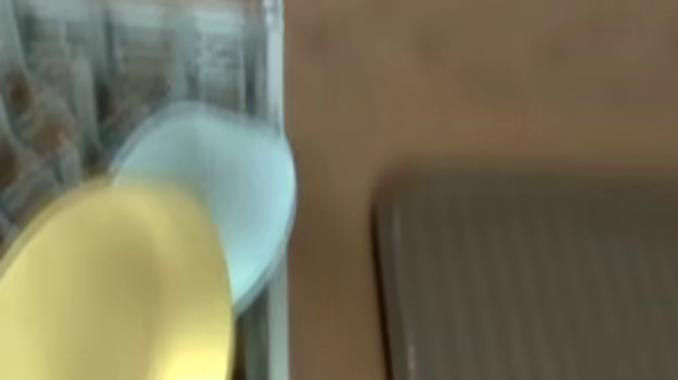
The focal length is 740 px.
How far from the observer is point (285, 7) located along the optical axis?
22.64 inches

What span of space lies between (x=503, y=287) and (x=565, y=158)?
0.12m

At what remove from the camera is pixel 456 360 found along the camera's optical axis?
0.47 meters

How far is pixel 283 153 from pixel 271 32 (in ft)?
0.30

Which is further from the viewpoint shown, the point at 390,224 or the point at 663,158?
the point at 663,158

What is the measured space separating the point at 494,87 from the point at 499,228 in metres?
0.12

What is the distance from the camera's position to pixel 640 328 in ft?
1.66

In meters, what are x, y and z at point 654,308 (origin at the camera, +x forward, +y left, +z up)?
(0.514, -0.211, -0.079)

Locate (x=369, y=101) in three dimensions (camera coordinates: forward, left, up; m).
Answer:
(0.550, -0.022, 0.066)

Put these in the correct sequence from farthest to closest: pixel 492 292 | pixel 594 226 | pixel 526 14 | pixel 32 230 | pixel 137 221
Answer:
pixel 526 14 → pixel 594 226 → pixel 492 292 → pixel 32 230 → pixel 137 221

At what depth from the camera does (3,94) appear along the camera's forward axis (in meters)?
0.47

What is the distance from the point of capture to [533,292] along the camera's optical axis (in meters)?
0.50

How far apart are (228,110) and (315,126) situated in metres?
0.06

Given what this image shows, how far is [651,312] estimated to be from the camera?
1.680 feet

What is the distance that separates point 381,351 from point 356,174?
12.4 cm

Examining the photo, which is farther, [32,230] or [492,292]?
[492,292]

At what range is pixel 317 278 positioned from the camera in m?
0.47

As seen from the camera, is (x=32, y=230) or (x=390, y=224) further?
(x=390, y=224)

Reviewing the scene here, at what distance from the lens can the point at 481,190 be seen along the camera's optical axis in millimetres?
528

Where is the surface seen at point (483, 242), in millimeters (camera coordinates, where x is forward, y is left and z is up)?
(509, -97, -35)

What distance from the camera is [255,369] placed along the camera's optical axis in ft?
1.21

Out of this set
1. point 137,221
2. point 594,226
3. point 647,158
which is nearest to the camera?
point 137,221

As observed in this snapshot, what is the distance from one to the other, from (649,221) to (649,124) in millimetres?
92
